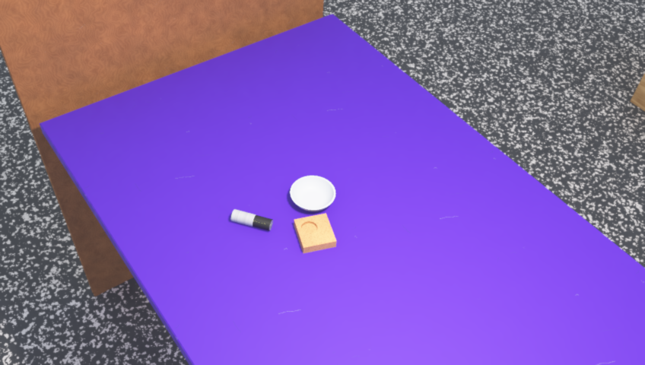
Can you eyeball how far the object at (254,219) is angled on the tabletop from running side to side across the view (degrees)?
16

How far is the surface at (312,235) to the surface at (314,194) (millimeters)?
104

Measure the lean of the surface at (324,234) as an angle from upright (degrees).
90

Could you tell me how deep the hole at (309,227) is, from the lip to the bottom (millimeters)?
5

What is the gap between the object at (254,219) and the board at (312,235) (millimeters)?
36

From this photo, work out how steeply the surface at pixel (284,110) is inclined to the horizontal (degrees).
0

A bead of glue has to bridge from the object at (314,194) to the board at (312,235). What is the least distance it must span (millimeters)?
8

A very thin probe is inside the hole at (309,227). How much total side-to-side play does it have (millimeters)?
28

